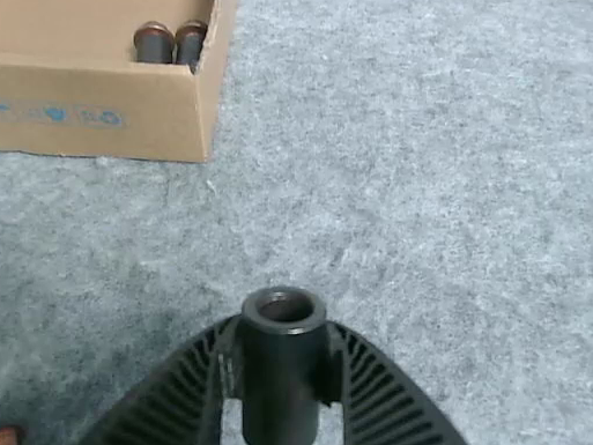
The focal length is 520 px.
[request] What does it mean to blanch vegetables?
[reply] Boil briefly, then cool in ice water
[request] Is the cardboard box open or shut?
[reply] Open at the top
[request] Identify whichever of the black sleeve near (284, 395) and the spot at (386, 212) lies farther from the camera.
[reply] the spot at (386, 212)
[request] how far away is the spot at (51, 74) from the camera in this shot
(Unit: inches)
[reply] 8.1 inches
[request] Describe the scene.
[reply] A gripper with dark, ridged fingers holds a dark cylindrical part with a hole in its top, above a mottled grey surface. At the upper left is a cardboard box with blue printed symbols, and two dark cylindrical parts with reddish-brown ends are in it.
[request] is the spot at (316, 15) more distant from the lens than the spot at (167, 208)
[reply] yes
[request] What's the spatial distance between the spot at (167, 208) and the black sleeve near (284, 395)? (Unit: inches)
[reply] 5.1 inches
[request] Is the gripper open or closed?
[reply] Closed around an object
